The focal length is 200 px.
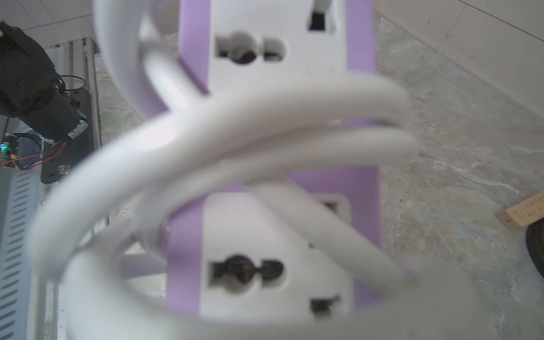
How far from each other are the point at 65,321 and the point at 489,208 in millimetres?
561

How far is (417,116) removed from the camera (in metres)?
0.388

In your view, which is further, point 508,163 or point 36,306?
point 508,163

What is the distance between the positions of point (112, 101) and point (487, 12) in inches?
29.09

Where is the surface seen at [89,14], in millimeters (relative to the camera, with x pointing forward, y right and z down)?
(489, -439, -348)

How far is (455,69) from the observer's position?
45.8 centimetres

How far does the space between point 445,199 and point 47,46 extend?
894mm

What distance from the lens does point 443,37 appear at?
457mm

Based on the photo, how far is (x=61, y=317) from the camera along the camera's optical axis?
0.736 feet

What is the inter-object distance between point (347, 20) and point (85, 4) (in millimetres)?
697

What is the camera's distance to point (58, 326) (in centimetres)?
22.0

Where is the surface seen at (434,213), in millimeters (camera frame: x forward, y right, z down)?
(289, 230, 58)

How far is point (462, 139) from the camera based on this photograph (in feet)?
1.175

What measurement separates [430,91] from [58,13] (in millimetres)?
840

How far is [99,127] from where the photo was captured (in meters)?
0.375

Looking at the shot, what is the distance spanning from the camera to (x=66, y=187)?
46 mm

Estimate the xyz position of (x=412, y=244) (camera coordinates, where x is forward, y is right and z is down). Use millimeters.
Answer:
(267, 185, 93)

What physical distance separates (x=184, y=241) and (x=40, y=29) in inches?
29.31

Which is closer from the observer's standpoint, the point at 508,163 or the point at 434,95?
the point at 508,163

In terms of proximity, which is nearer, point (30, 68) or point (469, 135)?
point (30, 68)

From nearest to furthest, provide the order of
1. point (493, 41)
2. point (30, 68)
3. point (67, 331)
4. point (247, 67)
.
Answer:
point (247, 67) → point (67, 331) → point (30, 68) → point (493, 41)

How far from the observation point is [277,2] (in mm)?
60

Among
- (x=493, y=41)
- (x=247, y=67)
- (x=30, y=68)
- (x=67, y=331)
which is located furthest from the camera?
(x=493, y=41)
